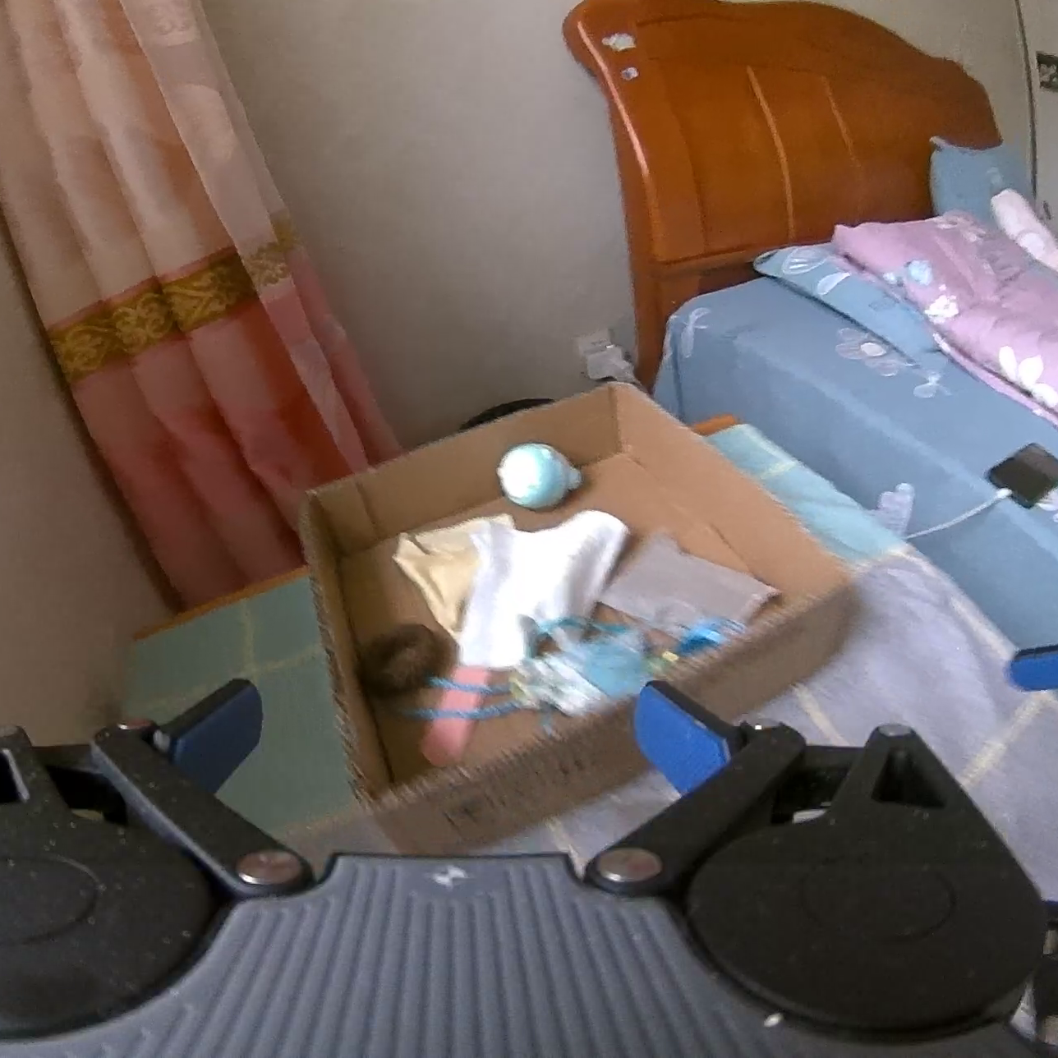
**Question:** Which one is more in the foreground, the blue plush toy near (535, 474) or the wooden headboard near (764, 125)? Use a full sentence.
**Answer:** Of the blue plush toy near (535, 474) and the wooden headboard near (764, 125), the one in front from the camera's view is the blue plush toy.

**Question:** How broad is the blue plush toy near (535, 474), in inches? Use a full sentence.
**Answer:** In reality, the blue plush toy near (535, 474) is 2.0 in wide.

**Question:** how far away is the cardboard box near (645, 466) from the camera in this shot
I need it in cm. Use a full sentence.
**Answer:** The distance between the lens and the cardboard box near (645, 466) is 45.5 cm.

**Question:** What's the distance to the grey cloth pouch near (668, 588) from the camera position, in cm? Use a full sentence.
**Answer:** The distance between the lens and the grey cloth pouch near (668, 588) is 33.4 cm.

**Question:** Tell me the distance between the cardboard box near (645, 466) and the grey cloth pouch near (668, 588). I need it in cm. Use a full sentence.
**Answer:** distance from the cardboard box near (645, 466) to the grey cloth pouch near (668, 588) is roughly 15.0 cm

